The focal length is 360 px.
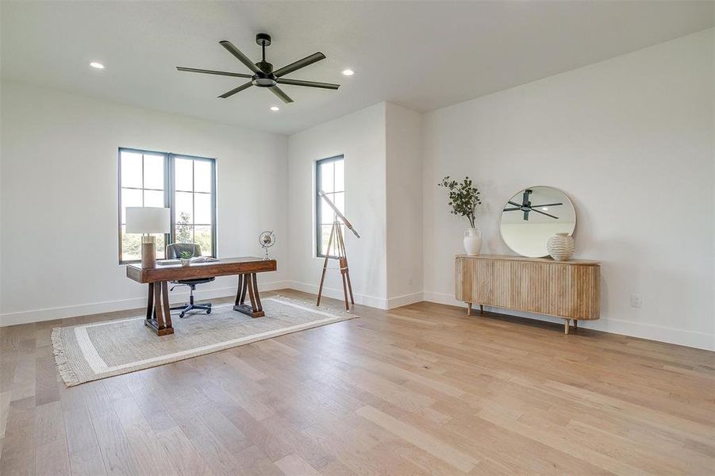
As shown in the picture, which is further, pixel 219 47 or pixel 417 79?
pixel 417 79

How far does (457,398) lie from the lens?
2.23 m

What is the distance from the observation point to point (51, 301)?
4.29 m

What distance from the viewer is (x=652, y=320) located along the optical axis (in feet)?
11.1

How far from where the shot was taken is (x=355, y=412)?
209 centimetres

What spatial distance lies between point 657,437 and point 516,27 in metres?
3.05

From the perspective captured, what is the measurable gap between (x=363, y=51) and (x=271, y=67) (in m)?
0.89

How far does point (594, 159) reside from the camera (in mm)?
3723

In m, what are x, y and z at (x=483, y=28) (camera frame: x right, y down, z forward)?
(1.07, -1.78, 3.03)

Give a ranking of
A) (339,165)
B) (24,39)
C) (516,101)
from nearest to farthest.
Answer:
(24,39), (516,101), (339,165)

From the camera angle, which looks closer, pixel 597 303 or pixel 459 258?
pixel 597 303

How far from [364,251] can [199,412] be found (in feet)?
10.8

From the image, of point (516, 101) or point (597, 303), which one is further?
point (516, 101)

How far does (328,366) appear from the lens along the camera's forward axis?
2.81 meters

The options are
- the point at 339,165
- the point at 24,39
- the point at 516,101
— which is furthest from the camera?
the point at 339,165

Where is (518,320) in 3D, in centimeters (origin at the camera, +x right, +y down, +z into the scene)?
(189, 96, 417)

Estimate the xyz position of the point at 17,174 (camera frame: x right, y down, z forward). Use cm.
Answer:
(-391, -73, 409)

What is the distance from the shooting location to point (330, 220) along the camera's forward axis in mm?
5863

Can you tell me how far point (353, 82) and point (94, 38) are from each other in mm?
2475

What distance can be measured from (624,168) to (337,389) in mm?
3470

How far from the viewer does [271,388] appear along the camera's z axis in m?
2.42

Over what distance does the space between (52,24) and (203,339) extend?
9.74ft

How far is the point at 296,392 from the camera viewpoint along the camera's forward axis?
2.36m
